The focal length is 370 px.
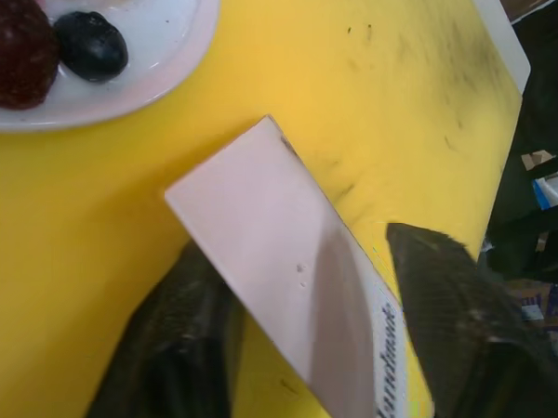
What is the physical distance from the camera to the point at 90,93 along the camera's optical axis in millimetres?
80

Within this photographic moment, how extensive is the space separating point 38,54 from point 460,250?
91mm

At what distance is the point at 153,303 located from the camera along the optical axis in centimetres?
6.5

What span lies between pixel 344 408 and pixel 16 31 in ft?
0.30

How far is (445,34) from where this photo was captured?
271mm

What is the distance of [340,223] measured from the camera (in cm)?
11.2

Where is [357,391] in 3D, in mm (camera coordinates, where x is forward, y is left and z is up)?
(79, -17, -39)

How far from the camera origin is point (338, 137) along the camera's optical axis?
0.15 meters

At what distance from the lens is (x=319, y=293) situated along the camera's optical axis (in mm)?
83

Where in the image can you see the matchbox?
(284, 265)

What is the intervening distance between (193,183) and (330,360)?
1.77 inches

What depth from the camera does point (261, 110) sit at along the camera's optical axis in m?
0.13

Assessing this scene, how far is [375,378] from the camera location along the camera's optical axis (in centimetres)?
8.7

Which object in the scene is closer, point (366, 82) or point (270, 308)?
point (270, 308)

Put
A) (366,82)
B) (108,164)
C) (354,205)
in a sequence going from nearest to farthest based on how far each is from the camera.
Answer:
(108,164) < (354,205) < (366,82)

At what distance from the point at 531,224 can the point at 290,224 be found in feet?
3.59

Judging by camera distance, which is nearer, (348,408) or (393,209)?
(348,408)

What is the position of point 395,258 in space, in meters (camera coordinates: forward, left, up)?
(0.092, -0.029, -0.013)
